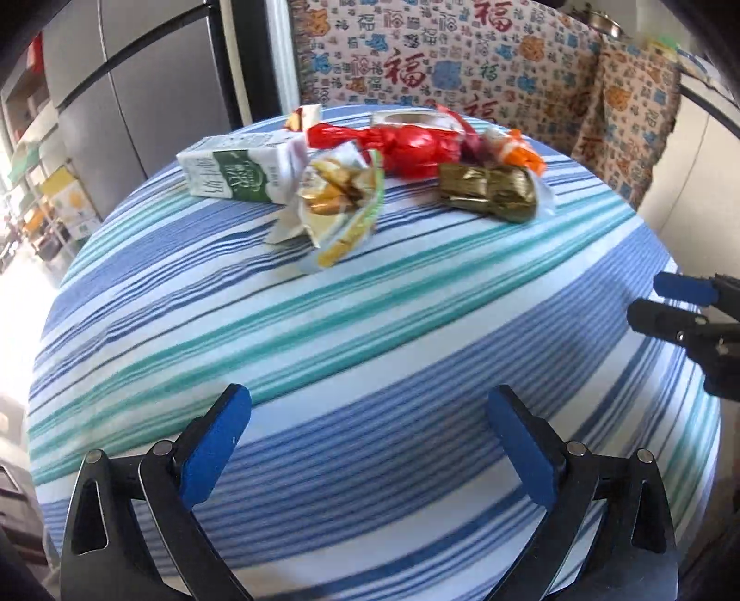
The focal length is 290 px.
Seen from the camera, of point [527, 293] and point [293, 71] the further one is point [293, 71].
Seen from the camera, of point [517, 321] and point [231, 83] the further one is point [231, 83].
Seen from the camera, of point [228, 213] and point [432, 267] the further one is point [228, 213].
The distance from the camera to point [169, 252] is 18.7 cm.
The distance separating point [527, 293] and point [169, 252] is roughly 26.6 cm.
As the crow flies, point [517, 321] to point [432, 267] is 6.1 cm.
